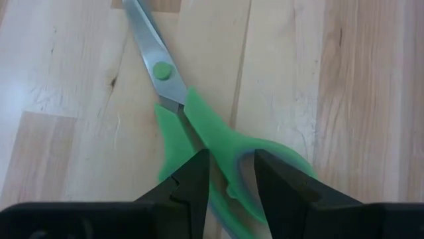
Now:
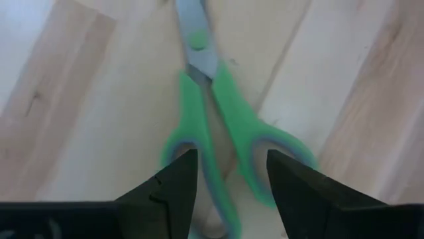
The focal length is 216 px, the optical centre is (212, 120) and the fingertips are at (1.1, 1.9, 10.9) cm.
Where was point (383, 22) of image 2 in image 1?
[324, 32]
